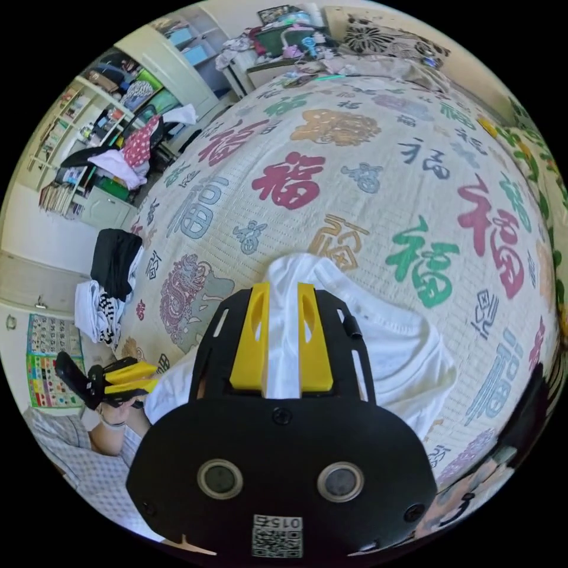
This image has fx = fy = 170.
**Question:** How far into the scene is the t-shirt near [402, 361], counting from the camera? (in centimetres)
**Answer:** 13.5

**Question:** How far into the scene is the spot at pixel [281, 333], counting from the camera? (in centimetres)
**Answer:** 17.5

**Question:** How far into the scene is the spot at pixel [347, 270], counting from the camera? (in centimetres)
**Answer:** 16.9

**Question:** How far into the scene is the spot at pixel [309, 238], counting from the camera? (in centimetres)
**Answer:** 19.0

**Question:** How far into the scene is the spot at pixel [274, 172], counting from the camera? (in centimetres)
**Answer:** 22.1

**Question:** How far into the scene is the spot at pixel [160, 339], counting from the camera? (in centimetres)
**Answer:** 24.3

